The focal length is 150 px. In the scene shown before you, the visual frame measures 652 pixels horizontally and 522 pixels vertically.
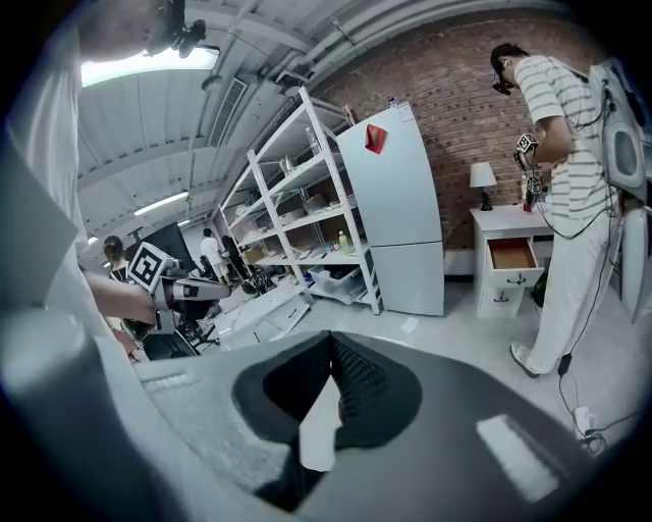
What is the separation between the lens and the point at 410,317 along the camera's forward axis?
1.234 m

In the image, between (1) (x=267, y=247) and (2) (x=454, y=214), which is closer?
(2) (x=454, y=214)

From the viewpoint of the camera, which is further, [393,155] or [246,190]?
[246,190]

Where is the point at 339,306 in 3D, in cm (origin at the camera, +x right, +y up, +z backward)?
(12.3, -58.8, -177.0)

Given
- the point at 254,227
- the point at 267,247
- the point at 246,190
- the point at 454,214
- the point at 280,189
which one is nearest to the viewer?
the point at 454,214

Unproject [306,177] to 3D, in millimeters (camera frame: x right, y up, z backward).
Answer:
(-237, 806, -1457)

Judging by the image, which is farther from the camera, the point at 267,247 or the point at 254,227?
the point at 254,227

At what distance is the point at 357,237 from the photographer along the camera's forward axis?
116.6 centimetres

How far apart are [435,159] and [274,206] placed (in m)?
1.722

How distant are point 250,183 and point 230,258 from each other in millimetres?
2295

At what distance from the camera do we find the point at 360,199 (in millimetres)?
1056

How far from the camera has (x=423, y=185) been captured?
77.3 cm

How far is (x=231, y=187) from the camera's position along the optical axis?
3.371 meters

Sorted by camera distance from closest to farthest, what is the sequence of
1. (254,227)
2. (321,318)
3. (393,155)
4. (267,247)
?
1. (393,155)
2. (321,318)
3. (267,247)
4. (254,227)

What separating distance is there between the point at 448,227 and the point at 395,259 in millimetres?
741

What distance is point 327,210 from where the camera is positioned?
1228mm

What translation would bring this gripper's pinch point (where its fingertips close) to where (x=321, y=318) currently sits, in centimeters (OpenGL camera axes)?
(-8.4, -64.7, -156.2)

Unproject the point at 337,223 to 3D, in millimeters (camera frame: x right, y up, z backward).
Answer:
(114, 453, -2066)

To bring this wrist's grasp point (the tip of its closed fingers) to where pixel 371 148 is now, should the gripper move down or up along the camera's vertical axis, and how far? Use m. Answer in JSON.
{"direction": "up", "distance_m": 0.736}

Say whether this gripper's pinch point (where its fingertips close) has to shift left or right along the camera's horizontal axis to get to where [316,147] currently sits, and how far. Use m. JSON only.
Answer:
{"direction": "left", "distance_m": 0.093}

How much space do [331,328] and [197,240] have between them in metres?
6.629

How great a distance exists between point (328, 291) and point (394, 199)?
1179 mm

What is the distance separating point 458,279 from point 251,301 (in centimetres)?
241.5

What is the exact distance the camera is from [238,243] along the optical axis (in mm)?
3272

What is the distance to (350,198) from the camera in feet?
4.520

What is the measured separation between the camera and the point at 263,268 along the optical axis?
267.7 cm

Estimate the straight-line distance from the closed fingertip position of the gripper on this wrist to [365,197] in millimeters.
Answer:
1067
